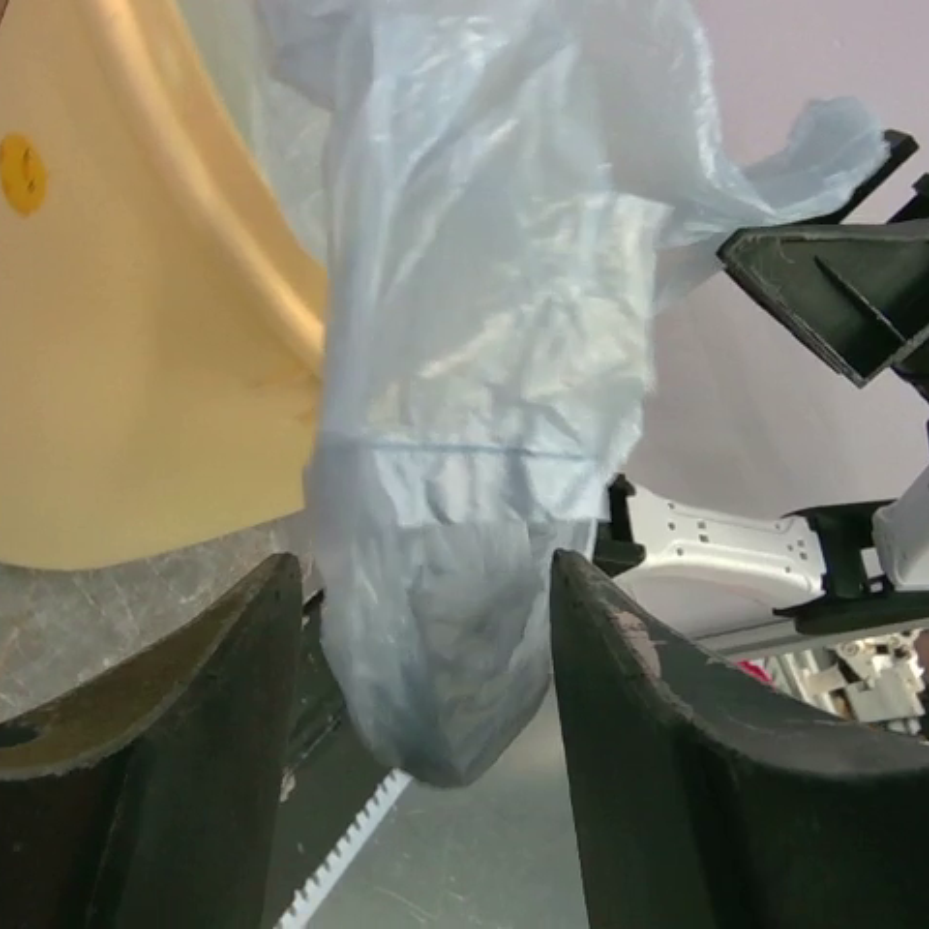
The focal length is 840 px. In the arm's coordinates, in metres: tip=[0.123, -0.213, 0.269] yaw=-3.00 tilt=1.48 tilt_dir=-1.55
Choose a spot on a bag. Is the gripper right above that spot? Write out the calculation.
Bag: at (471, 388)
Where the gripper would land: (422, 571)
Gap right in the picture ≈ -0.009 m, ignoring height (the point only appears right of the landing spot because of the viewpoint)
Gap up in the picture ≈ 0.027 m
Picture right, in the arm's axes = (cos(yaw), sin(yaw)) = (cos(-3.00), sin(-3.00)) = (-0.990, -0.141)
Picture up, in the arm's axes = (-sin(yaw), cos(yaw)) = (0.141, -0.990)
Move = gap right × picture right + gap up × picture up = -0.009 × (-0.990, -0.141) + 0.027 × (0.141, -0.990) = (0.013, -0.025) m
Target = tip + move = (0.123, -0.213) + (0.013, -0.025) = (0.136, -0.238) m
Length of the move = √(0.013² + (-0.025)²) = 0.028 m
Lined up (within 0.02 m)? 0.028 ≥ 0.02, so no
